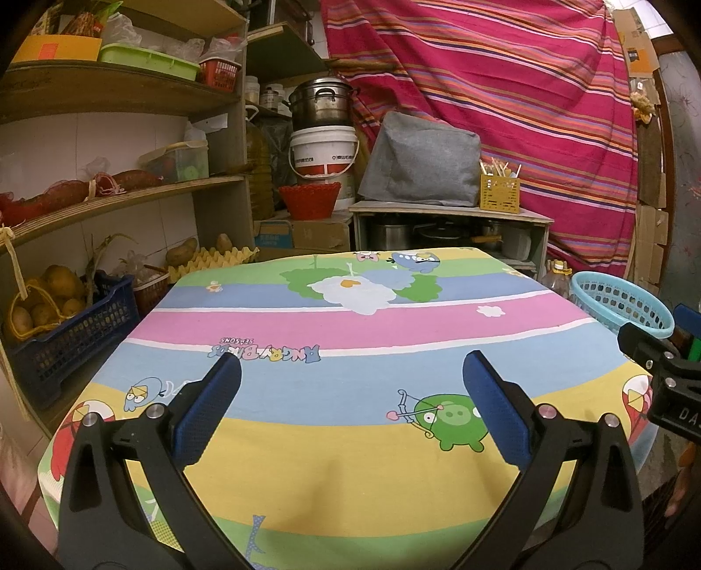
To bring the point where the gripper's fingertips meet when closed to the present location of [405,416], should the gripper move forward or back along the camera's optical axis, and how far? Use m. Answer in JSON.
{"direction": "forward", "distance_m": 0.075}

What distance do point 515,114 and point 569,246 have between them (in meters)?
0.761

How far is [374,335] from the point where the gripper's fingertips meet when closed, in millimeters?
202

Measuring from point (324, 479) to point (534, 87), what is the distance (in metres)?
1.642

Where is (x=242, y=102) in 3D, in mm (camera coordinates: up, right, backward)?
(620, -380, -749)

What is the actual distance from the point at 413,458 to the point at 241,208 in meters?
0.929

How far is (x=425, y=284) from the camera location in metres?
0.461

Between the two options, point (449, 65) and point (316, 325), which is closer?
point (316, 325)

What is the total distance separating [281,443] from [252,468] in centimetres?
3.3

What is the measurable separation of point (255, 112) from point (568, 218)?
1619 mm

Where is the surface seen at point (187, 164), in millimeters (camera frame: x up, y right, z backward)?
(337, -479, -641)

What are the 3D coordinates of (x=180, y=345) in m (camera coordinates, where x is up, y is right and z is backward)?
(-0.090, -0.231, -0.308)

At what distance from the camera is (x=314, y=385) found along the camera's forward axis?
9.81 inches

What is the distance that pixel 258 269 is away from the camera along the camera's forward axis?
0.559m

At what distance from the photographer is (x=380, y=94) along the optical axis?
43.70 inches

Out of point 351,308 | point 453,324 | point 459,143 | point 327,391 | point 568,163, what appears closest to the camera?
point 327,391

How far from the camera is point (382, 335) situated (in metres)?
0.326

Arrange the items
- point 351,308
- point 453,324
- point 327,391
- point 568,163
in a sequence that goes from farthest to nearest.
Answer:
point 568,163, point 351,308, point 453,324, point 327,391

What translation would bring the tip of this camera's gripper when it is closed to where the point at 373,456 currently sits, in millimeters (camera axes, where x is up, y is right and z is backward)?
(-97, 18, -40)

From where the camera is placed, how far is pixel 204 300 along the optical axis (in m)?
0.436

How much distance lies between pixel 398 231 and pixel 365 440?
94.6 centimetres

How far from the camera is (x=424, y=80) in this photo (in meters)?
1.023

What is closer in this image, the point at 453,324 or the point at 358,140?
the point at 453,324

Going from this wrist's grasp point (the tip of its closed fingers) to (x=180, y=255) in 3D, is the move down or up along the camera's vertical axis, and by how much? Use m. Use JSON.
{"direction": "up", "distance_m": 0.113}

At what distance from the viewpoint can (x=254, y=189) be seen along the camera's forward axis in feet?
3.200

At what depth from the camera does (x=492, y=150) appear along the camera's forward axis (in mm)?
1056

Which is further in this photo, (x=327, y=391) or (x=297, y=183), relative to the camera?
(x=297, y=183)
